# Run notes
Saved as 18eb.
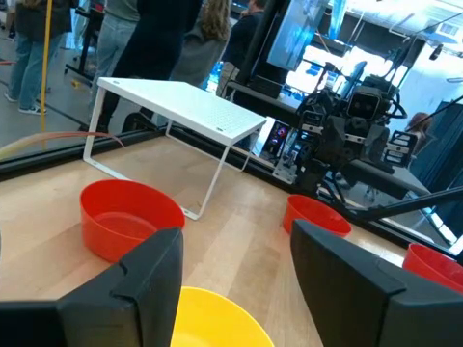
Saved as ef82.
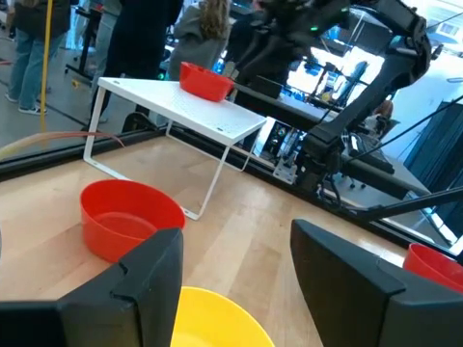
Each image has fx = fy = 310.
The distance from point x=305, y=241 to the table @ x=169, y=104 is 395 mm.
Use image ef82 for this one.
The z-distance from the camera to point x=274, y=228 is 544 mm.
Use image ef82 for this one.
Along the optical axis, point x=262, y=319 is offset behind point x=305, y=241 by 239 mm.
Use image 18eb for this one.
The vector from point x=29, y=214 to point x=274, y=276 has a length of 305 mm.
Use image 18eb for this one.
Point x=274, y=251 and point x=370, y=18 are 4070 mm apart.
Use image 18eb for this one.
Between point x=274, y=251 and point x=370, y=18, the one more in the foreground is point x=274, y=251.
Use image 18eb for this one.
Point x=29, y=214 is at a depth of 326 mm.
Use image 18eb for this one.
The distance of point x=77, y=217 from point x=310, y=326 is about 294 mm.
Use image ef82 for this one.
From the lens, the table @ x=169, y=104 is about 452 mm away.
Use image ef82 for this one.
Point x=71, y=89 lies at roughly 3271 mm from the camera.
